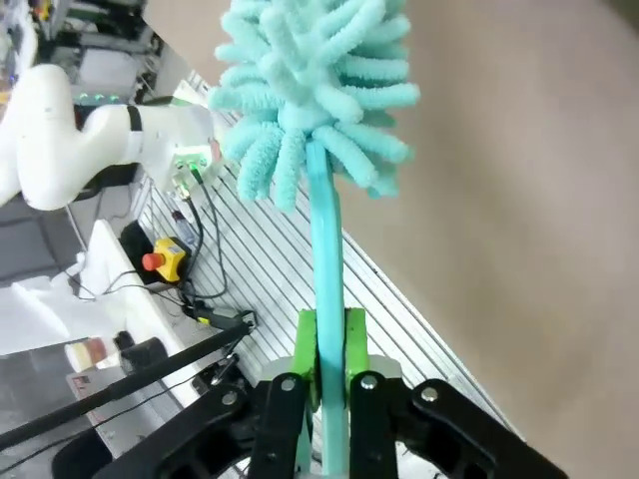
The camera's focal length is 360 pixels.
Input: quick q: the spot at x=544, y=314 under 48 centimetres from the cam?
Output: Yes
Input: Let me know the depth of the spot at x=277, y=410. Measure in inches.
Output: 3.5 inches
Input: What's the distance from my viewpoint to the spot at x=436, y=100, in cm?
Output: 34.8 centimetres
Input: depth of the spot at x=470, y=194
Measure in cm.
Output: 35.0 centimetres
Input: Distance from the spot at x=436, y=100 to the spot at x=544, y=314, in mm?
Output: 256 millimetres
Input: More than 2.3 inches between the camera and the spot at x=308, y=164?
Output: Yes
